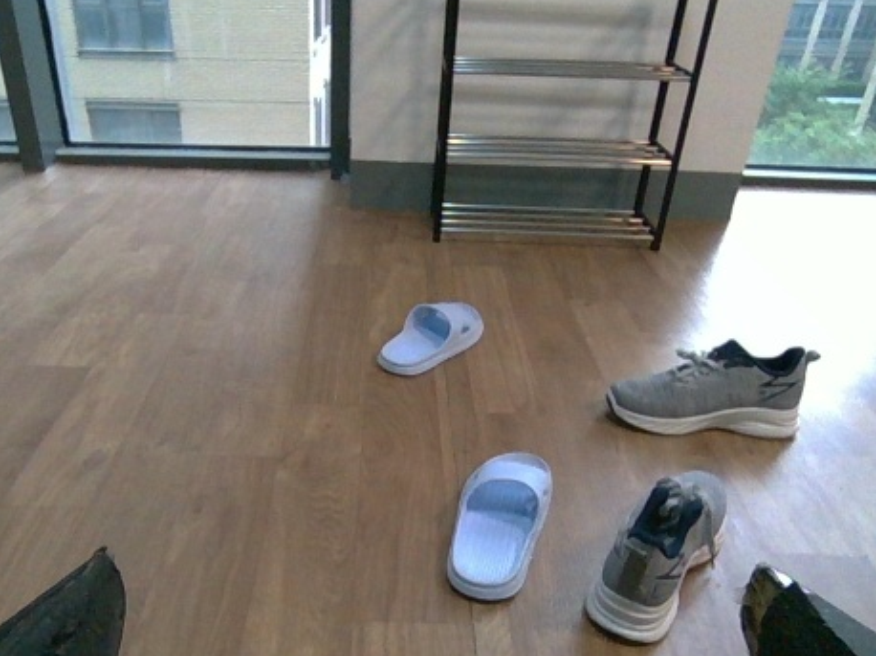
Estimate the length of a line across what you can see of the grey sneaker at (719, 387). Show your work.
True size ≈ 23.2 cm
Opposite edges: (617, 384), (802, 391)
Size in the image = √((802 - 617)² + (391 - 384)²) = 185 px
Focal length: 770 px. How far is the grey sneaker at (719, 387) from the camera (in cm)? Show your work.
Distance from the camera = focal length × true size / size in the image = 770 × 23.2 / 185 = 96.6 cm
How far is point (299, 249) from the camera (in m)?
1.620
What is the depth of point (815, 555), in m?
0.847
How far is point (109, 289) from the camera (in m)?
1.441
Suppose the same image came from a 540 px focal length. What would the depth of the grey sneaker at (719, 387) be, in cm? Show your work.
Distance from the camera = focal length × true size / size in the image = 540 × 23.2 / 185 = 67.7 cm
